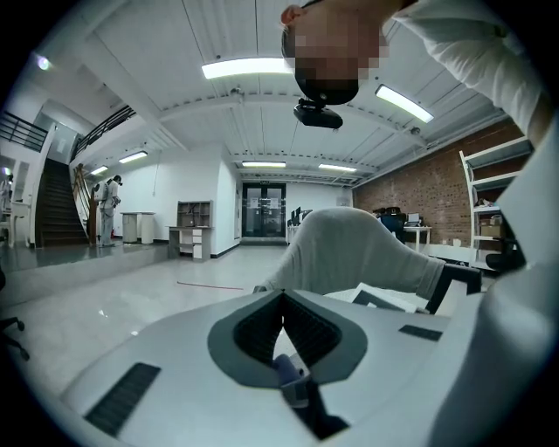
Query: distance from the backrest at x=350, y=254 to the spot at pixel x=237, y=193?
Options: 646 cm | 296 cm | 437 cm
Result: 437 cm
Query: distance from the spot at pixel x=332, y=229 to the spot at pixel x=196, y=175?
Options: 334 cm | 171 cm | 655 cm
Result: 334 cm
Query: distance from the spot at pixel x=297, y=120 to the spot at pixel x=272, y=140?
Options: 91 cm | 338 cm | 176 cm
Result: 91 cm
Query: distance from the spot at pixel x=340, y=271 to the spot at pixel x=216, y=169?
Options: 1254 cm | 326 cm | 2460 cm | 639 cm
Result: 326 cm
